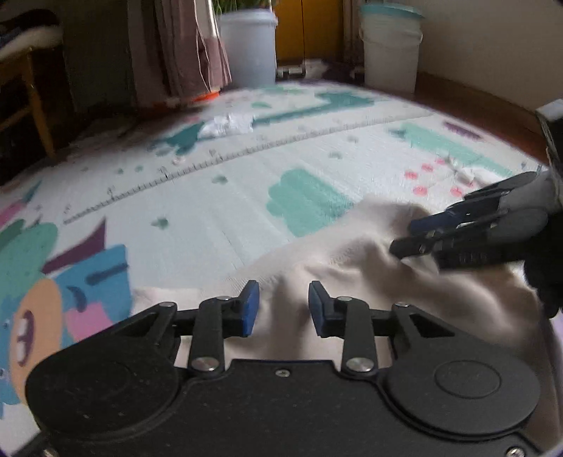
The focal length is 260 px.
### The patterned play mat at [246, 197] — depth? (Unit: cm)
about 33.4 cm

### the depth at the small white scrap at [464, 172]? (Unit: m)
about 0.370 m

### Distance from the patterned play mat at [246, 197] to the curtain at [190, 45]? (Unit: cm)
about 39.3 cm

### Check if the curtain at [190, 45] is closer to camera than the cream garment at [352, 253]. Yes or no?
no

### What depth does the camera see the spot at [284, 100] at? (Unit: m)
about 0.791 m

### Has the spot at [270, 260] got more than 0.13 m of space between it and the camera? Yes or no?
yes

